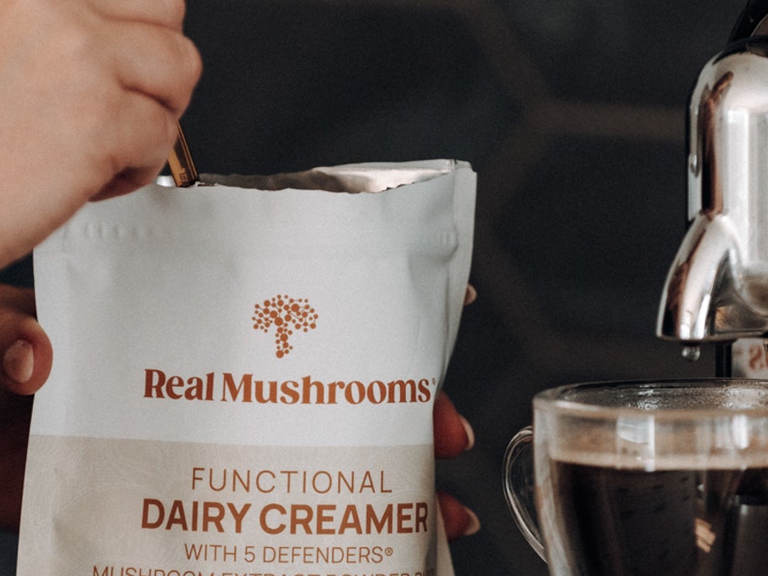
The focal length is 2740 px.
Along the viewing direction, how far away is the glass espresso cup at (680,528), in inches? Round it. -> 28 inches from the camera.
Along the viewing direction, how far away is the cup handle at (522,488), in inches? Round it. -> 31 inches from the camera.
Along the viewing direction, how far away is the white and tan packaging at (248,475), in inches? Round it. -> 33 inches from the camera.
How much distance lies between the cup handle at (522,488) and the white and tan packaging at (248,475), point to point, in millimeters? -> It comes to 89 millimeters.
